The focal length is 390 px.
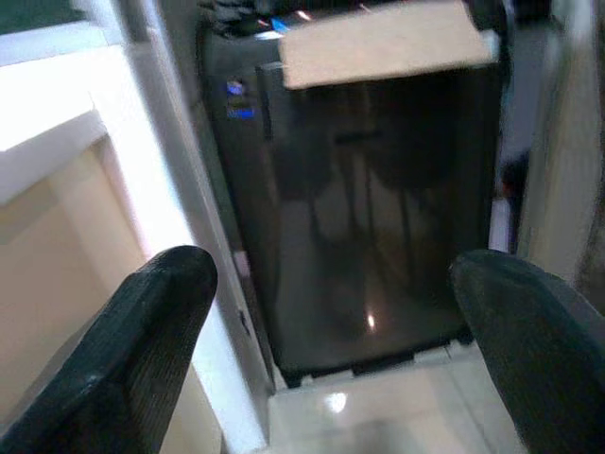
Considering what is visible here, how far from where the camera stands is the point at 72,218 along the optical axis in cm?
37.2

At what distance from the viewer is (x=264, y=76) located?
24.58 inches

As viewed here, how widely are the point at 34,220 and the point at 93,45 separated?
0.257m

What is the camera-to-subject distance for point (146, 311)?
6.8 centimetres

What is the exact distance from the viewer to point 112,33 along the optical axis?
0.449 meters

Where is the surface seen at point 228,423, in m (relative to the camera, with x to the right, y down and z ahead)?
(-0.152, 0.395, 0.773)

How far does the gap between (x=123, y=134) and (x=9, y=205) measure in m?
0.208

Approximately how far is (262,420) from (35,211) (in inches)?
26.21

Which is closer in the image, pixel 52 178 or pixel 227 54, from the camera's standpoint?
pixel 52 178

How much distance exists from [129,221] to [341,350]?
67.3 centimetres

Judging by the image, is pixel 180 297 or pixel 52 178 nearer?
pixel 180 297

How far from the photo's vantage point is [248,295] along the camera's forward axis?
792 millimetres

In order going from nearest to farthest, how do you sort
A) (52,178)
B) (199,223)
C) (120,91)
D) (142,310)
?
(142,310) → (52,178) → (120,91) → (199,223)

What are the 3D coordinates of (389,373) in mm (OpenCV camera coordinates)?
(208, 345, 910)

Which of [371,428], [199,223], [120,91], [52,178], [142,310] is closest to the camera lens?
[142,310]

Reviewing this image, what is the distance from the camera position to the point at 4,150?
0.283 metres

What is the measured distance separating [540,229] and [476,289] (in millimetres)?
925

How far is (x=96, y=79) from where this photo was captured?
1.473 feet

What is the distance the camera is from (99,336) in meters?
0.064

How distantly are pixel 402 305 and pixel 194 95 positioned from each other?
2.225ft

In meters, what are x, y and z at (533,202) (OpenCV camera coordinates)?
(0.532, -0.060, 0.870)

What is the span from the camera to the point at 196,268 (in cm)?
8.8
